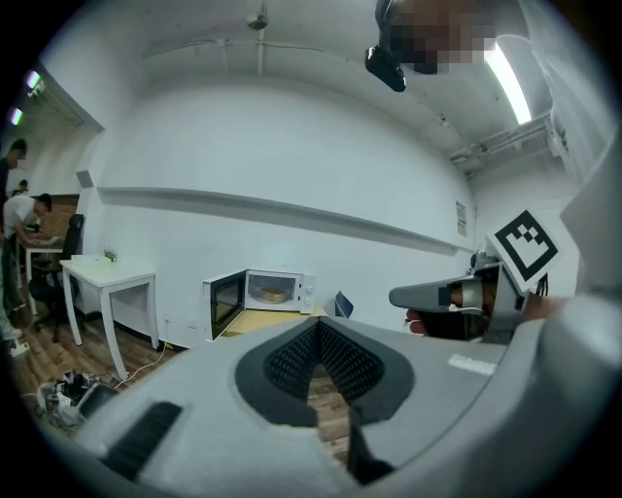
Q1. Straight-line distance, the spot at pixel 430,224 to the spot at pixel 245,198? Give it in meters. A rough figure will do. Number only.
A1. 2.07

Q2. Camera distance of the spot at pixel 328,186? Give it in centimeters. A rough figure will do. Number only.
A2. 122

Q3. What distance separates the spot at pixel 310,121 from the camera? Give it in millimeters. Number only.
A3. 1206

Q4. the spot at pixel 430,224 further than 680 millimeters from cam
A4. yes

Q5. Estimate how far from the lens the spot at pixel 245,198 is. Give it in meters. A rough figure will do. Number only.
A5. 1.11

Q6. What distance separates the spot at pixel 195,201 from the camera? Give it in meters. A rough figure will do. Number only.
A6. 1.08

